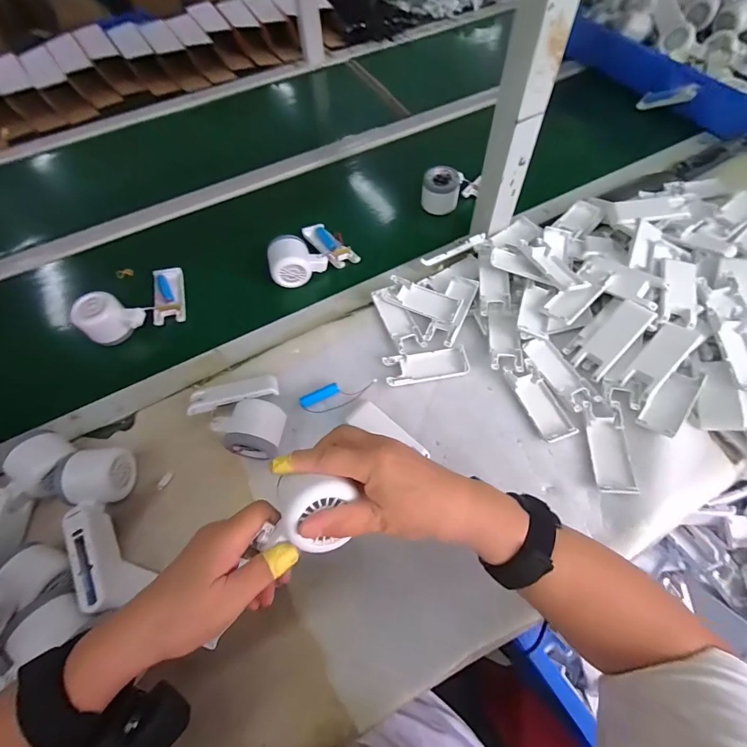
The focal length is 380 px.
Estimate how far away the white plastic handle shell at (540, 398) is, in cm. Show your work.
Edges: (506, 367), (557, 441)
Physical span ≈ 11.0 cm
Span in the image = √((557 - 506)² + (441 - 367)²) = 90 px
Depth = focal length · physical span / span in the image = 380 · 11.0 / 90 = 46.4 cm
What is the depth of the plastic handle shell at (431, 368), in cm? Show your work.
Edges: (386, 377), (469, 365)
Physical span ≈ 10.8 cm
Span in the image = √((469 - 386)² + (377 - 365)²) = 84 px
Depth = focal length · physical span / span in the image = 380 · 10.8 / 84 = 48.9 cm
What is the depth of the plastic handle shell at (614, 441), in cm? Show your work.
Edges: (597, 401), (619, 494)
Physical span ≈ 10.7 cm
Span in the image = √((619 - 597)² + (494 - 401)²) = 96 px
Depth = focal length · physical span / span in the image = 380 · 10.7 / 96 = 42.4 cm
